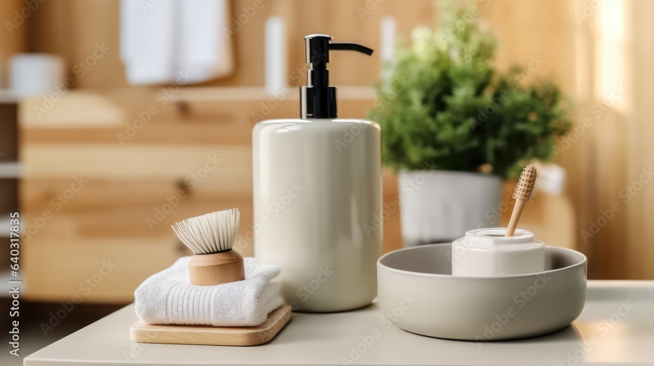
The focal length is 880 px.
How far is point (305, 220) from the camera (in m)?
0.60
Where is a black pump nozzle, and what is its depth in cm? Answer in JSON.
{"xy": [320, 76], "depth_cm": 61.3}
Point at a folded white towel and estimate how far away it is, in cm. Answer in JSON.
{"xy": [208, 299], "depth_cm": 53.9}
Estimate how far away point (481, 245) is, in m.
0.54
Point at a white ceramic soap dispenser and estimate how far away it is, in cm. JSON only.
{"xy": [319, 195], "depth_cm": 59.4}
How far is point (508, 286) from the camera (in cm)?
51.0
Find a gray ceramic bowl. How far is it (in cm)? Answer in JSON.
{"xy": [479, 298], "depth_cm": 51.2}
